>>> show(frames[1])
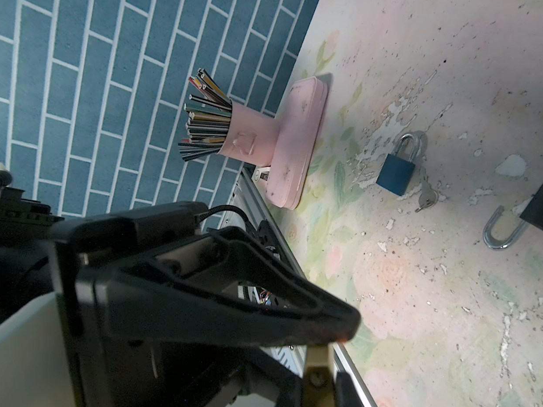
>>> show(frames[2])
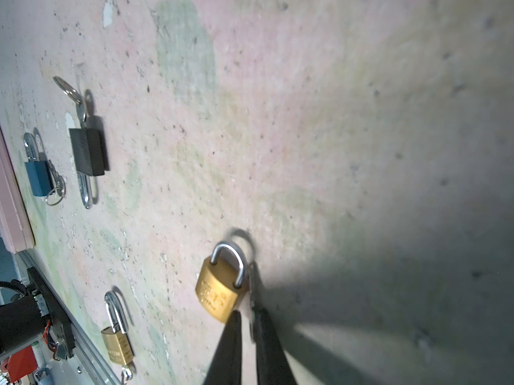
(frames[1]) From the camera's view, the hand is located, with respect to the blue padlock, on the left.
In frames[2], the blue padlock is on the left.
